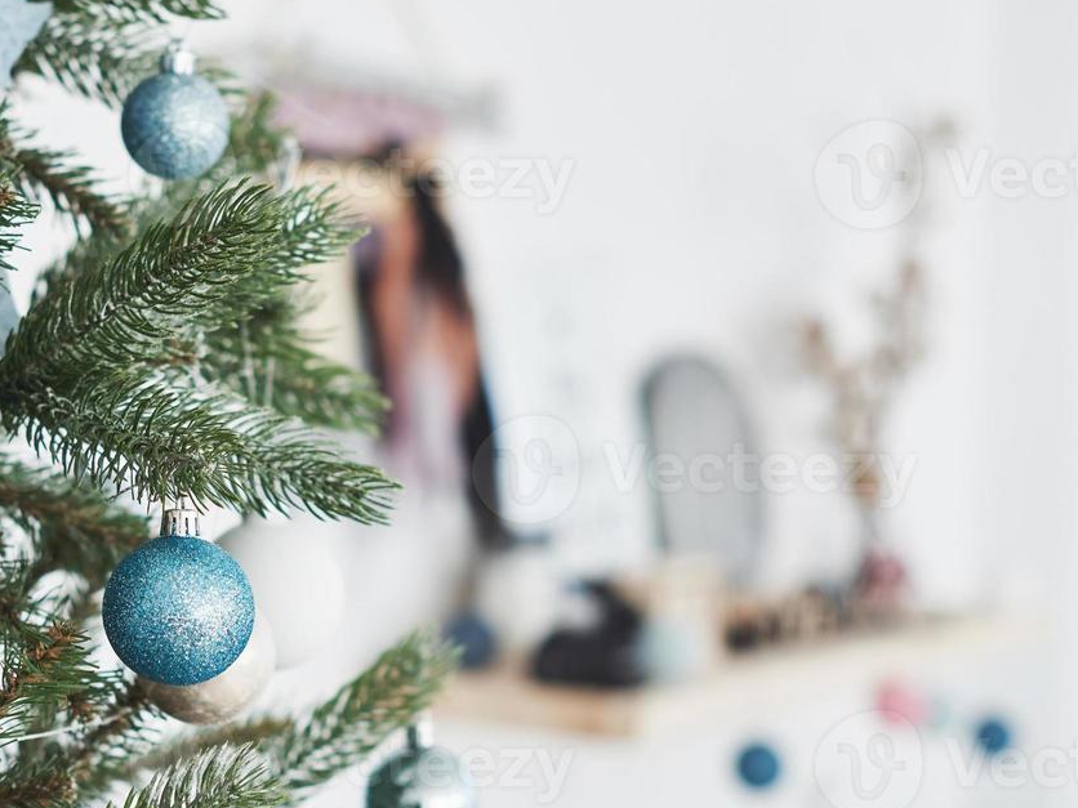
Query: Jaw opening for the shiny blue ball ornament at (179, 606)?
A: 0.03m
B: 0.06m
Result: B
